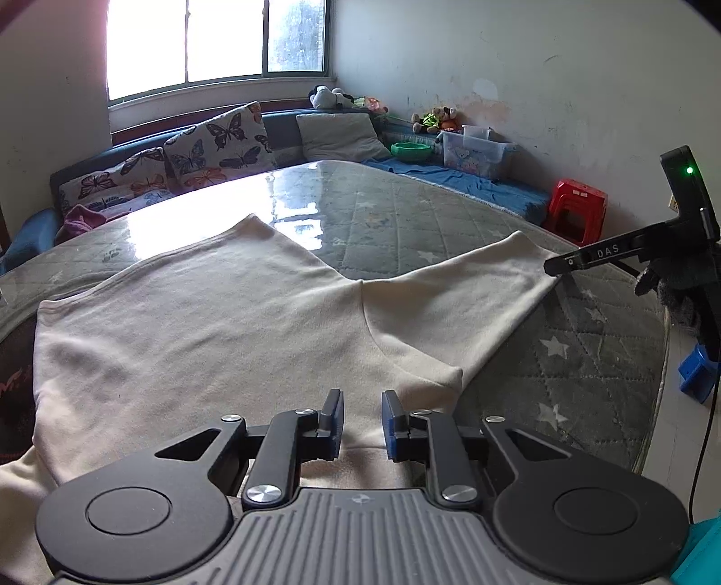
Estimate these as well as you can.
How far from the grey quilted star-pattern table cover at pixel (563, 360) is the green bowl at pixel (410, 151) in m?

2.08 metres

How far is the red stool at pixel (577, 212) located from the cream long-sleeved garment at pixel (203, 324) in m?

1.85 metres

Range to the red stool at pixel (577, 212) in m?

1.47 metres

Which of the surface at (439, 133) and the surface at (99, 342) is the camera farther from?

The surface at (439, 133)

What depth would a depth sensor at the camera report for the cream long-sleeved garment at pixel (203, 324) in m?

0.23 metres

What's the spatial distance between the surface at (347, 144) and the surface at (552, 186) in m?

1.36 metres

